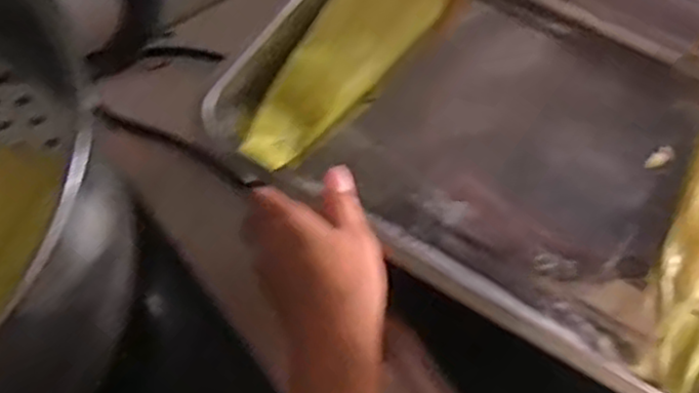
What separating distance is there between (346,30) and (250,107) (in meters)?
0.100

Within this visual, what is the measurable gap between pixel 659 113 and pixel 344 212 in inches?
10.22

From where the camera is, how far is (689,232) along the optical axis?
48.4 cm

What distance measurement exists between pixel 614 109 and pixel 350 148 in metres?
0.193

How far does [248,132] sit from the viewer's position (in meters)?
0.511

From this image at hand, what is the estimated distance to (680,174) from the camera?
20.40 inches

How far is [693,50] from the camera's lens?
1.787 ft

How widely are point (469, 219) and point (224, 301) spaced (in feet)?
0.572

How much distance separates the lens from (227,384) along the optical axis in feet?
1.695

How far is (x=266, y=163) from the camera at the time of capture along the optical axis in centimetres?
51.1

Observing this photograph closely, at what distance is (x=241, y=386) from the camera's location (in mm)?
520

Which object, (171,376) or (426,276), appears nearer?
(426,276)

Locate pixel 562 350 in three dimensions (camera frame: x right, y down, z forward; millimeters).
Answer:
(120, 87, 429)

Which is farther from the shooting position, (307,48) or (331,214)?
(307,48)

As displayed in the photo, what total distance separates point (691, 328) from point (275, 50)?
0.323m

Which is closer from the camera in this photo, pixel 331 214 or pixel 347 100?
pixel 331 214

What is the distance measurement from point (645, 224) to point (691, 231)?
0.106 feet

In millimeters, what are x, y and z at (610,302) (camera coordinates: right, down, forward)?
(169, 68, 488)

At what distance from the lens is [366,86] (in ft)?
1.817

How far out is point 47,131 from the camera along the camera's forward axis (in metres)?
0.445

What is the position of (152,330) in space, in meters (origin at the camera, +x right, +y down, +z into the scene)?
(-0.130, 0.088, 0.509)
